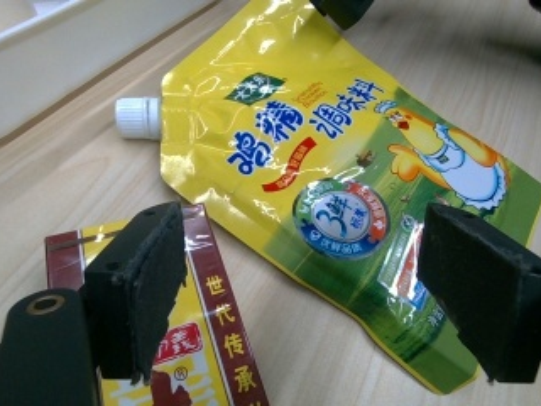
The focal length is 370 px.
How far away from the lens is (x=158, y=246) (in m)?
0.08

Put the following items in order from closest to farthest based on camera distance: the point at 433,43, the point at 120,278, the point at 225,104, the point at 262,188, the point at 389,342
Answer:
the point at 120,278 < the point at 389,342 < the point at 262,188 < the point at 225,104 < the point at 433,43

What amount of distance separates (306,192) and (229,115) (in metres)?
0.06

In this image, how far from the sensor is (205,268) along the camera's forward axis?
0.441 ft

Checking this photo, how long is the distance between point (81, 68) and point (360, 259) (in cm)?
16.8

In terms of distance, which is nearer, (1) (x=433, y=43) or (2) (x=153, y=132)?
(2) (x=153, y=132)

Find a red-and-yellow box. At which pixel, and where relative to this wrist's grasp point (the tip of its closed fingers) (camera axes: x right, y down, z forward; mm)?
(166, 373), offset (-42, 45, 0)

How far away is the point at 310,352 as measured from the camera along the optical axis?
0.486ft

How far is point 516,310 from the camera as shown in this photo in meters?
0.07

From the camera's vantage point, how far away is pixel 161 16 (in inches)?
8.67

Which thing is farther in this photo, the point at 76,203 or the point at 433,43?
the point at 433,43

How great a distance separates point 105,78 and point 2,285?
0.411 ft

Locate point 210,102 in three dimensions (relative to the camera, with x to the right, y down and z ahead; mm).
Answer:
(-31, -53, 193)

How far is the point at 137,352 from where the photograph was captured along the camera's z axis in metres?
0.07

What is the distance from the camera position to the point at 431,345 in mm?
143

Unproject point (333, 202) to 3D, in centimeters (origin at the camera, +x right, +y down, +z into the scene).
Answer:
(2.9, 0.0, 16.7)

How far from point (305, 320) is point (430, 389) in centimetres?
5.7

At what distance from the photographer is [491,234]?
0.261 feet
